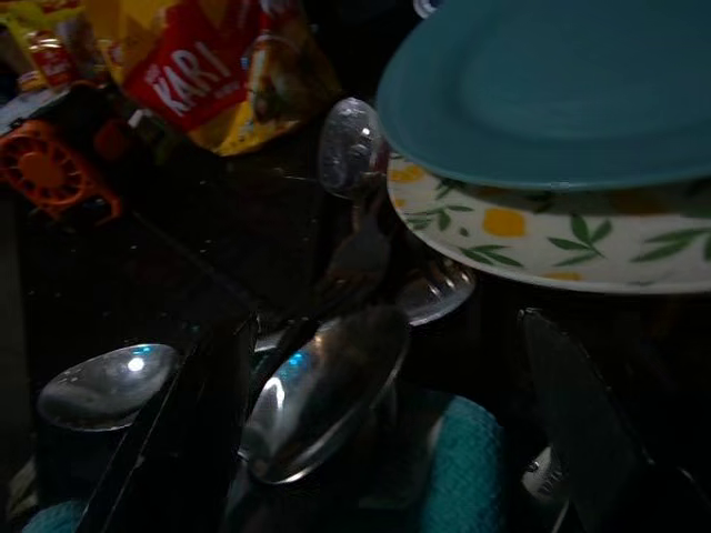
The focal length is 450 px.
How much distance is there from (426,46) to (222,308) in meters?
0.17

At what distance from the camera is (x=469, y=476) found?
0.10 meters

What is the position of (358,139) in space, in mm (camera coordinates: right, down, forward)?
(1, -63, 235)

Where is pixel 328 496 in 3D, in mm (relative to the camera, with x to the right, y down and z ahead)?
(-7, 57, 107)

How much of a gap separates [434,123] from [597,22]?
0.281 feet

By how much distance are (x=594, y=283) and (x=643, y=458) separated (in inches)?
2.43

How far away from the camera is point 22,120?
0.30 meters

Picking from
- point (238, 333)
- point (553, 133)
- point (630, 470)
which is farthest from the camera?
point (553, 133)

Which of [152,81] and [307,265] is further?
[152,81]

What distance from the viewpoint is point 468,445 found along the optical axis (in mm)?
108

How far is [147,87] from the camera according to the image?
0.31 meters

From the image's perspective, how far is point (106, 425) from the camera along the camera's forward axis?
17.5 cm

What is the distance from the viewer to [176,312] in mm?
227

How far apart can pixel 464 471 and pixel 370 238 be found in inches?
4.08

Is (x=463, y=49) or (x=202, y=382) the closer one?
(x=202, y=382)

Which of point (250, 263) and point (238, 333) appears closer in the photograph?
point (238, 333)

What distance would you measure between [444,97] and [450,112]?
0.01 m

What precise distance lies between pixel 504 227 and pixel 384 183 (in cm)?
7.5

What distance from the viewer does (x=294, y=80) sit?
0.30 meters

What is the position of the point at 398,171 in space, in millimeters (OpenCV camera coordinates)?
(18, -37, 188)

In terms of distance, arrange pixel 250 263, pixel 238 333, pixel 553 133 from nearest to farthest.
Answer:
pixel 238 333, pixel 553 133, pixel 250 263

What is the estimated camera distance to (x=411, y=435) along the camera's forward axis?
0.12 meters

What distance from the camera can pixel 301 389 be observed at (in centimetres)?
11.9
